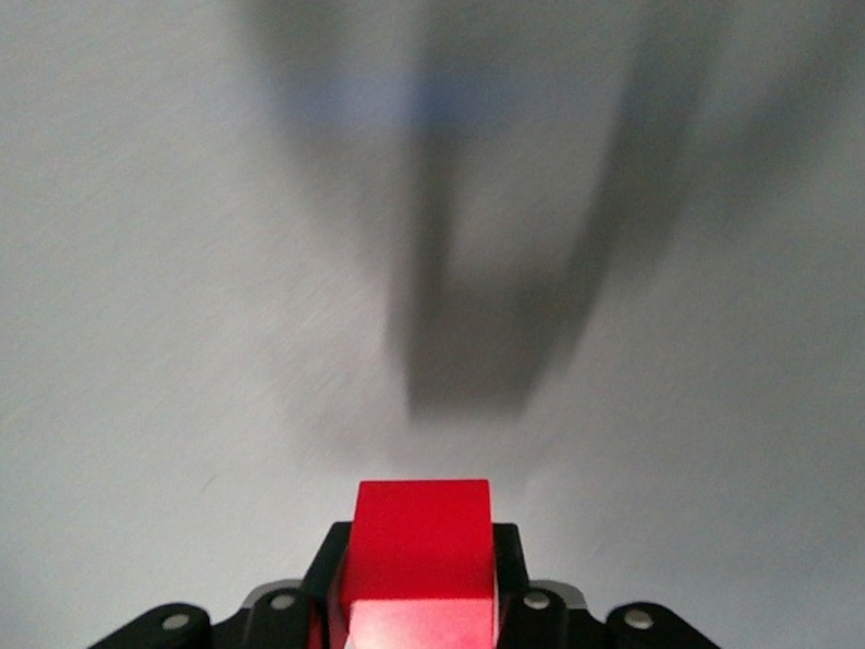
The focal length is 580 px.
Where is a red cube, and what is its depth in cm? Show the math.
Location: (424, 574)
Edges: (343, 575), (496, 575)
Apparent size = 496 − 343 = 153 px
Real size ≈ 3.4 cm
Depth = focal length × real size ÷ apparent size = 580 × 3.4 ÷ 153 = 12.9 cm
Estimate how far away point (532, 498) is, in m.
0.220
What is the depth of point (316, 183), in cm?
13.7
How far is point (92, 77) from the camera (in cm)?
12.0
